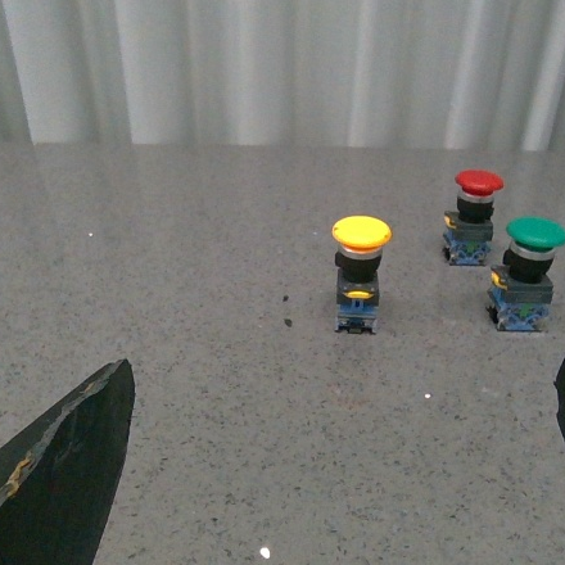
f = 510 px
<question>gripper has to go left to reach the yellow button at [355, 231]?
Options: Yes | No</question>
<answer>No</answer>
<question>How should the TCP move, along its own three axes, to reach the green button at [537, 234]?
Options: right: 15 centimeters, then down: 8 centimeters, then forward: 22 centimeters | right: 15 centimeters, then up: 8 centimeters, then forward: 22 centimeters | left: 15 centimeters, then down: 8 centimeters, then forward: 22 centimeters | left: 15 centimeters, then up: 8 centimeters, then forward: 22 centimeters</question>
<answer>right: 15 centimeters, then down: 8 centimeters, then forward: 22 centimeters</answer>
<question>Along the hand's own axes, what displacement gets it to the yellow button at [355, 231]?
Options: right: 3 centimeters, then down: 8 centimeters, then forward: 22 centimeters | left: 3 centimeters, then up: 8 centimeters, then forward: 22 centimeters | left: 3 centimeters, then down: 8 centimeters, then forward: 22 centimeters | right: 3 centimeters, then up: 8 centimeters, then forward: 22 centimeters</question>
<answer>right: 3 centimeters, then down: 8 centimeters, then forward: 22 centimeters</answer>
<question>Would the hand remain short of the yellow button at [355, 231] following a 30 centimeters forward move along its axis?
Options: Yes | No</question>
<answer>No</answer>
